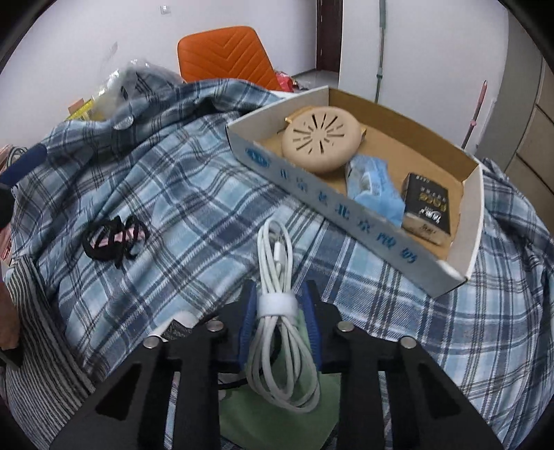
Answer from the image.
### Is the blue plaid cloth at pixel [180, 186] nearer to the camera than the black pack at pixel [427, 207], or the other way round?
black pack

### What's the depth to the cardboard box at pixel [332, 204] in m? Just the number.
0.150

### What's the distance from my viewpoint to the blue packet at pixel [373, 186] in m? Just the number.
0.144

### What is the depth value of the beige round disc at pixel [320, 140] in m? Just the number.
0.187

### In terms of distance from the camera, does the spot at [280, 392] exceed the spot at [260, 65]?
No

### which one closer to camera, the spot at [200, 146] or the spot at [130, 322]?
spot at [130, 322]

### What distance separates the spot at [395, 308] from the camera in m? Just the number.
0.124

### How far into the scene is the spot at [121, 354], counting from the camera in m? Just the number.
0.104

